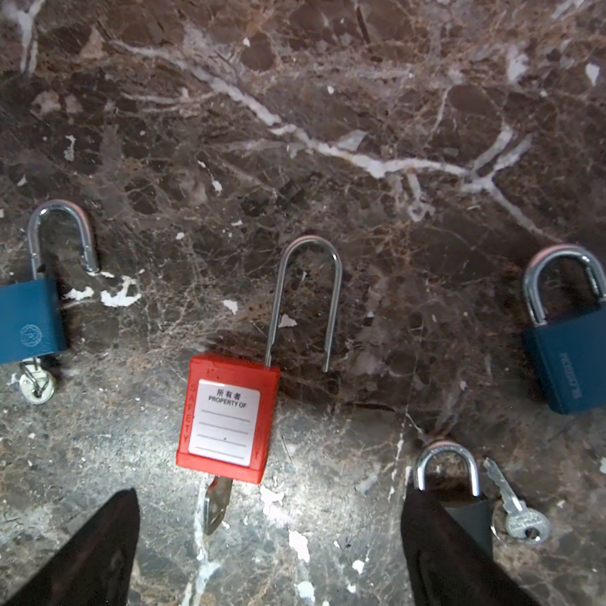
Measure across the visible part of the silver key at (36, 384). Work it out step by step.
Physical size ≈ 2.2 cm
Edge pixels: (20, 363), (48, 399)
Size in the image = √((48 − 20)² + (399 − 363)²) = 46 px
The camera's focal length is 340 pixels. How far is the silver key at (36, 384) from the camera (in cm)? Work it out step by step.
Distance = focal length × physical size ÷ size in the image = 340 × 2.2 ÷ 46 = 16.3 cm
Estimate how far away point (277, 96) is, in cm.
16.1
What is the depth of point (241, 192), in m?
0.163
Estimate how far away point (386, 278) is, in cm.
15.6
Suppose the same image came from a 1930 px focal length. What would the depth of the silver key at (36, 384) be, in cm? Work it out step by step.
Distance = focal length × physical size ÷ size in the image = 1930 × 2.2 ÷ 46 = 92.3 cm
